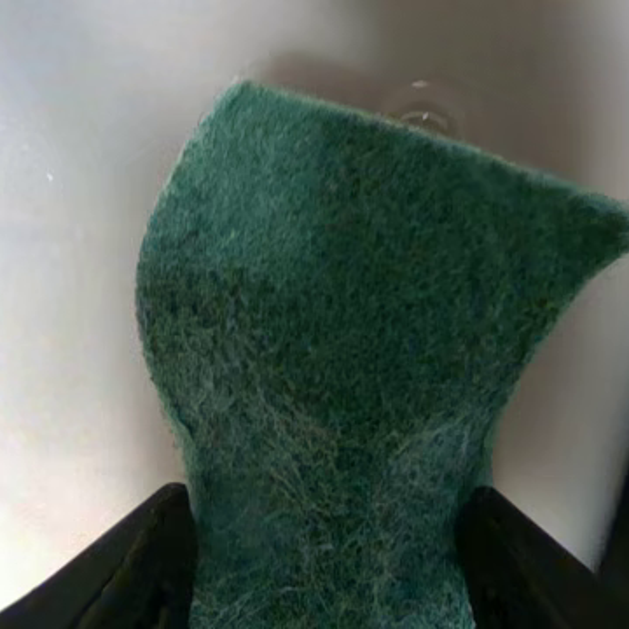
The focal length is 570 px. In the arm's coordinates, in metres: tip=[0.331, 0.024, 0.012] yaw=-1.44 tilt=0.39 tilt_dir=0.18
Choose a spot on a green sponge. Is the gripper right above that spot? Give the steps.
Green sponge: at (369, 262)
Where the gripper would land: (324, 515)
Gap right in the picture ≈ 0.005 m
Gap up in the picture ≈ 0.042 m
Picture right, in the arm's axes = (cos(yaw), sin(yaw)) = (cos(-1.44), sin(-1.44)) = (0.130, -0.991)
Picture up, in the arm's axes = (-sin(yaw), cos(yaw)) = (0.991, 0.130)
Move = gap right × picture right + gap up × picture up = 0.005 × (0.130, -0.991) + 0.042 × (0.991, 0.130) = (0.042, 0.001) m
New position = tip + move = (0.331, 0.024) + (0.042, 0.001) = (0.373, 0.025) m
Length of the move = √(0.042² + 0.001²) = 0.042 m
Lined up (within 0.02 m)? 0.042 ≥ 0.02, so no
